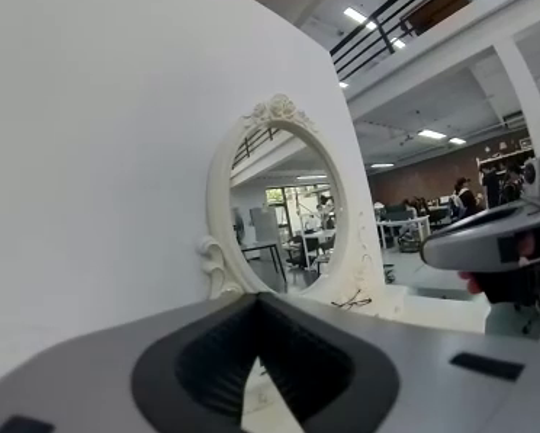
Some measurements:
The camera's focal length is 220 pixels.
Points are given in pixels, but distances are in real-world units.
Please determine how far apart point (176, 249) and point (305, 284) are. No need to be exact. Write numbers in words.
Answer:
forty-six centimetres
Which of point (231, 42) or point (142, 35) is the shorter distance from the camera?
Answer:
point (142, 35)
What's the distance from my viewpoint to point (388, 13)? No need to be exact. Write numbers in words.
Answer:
two hundred thirty-six centimetres
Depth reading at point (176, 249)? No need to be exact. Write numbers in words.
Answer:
fifty-three centimetres
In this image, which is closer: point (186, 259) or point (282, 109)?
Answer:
point (186, 259)
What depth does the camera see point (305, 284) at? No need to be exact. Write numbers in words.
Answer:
seventy-seven centimetres
